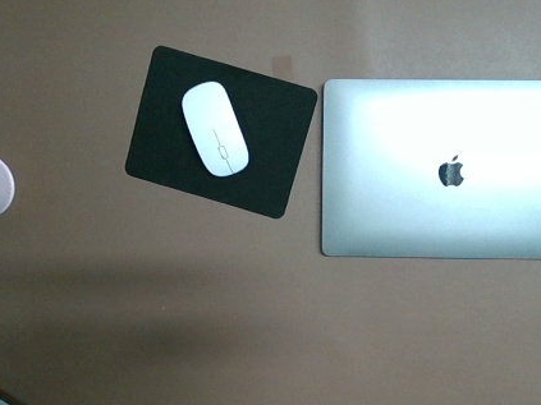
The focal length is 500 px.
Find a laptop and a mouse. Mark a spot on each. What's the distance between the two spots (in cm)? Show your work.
Laptop: at (443, 168), depth ~ 58.9 cm
Mouse: at (218, 138), depth ~ 58.2 cm
Difference across the image ~ 26.8 cm
Depth difference = 58.9 - 58.2 = 0.7 cm
Straight-line distance = sqrt(difference across the image**2 + depth difference**2) = sqrt(26.8**2 + 0.7**2) = 26.8 cm
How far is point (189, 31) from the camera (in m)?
0.587
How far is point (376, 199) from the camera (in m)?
0.598
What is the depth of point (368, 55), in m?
0.581
